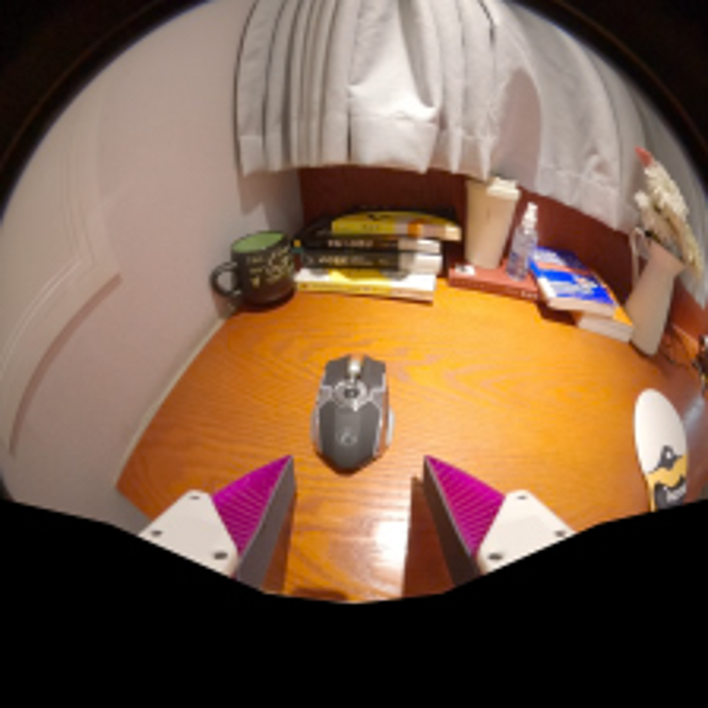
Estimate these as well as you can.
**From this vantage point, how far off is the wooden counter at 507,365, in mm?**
about 296 mm

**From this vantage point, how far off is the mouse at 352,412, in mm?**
about 220 mm

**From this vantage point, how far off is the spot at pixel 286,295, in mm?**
about 426 mm

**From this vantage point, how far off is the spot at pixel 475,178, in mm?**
about 337 mm

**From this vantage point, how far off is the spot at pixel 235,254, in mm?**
about 337 mm

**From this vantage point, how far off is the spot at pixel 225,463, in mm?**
about 223 mm

